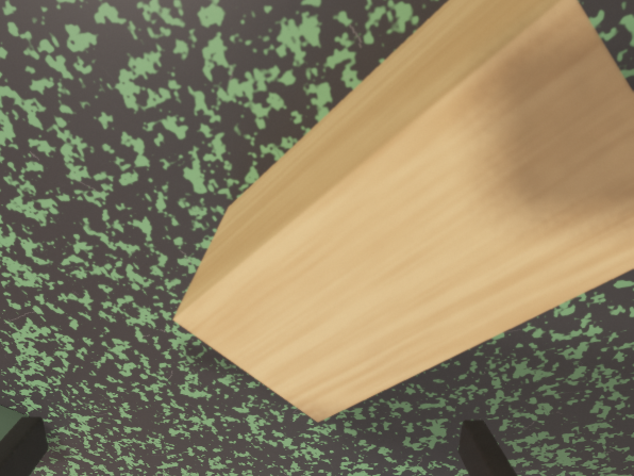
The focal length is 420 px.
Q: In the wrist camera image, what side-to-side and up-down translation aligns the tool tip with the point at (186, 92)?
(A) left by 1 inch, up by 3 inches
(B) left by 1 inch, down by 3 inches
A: (A) left by 1 inch, up by 3 inches
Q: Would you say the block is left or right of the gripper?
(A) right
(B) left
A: (A) right
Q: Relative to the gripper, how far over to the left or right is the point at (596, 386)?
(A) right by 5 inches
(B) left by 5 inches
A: (A) right by 5 inches
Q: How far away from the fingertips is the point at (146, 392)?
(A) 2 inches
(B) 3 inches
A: (B) 3 inches
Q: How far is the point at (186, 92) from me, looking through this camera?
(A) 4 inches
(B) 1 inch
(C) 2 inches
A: (A) 4 inches
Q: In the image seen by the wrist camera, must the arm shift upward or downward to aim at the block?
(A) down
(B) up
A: (B) up
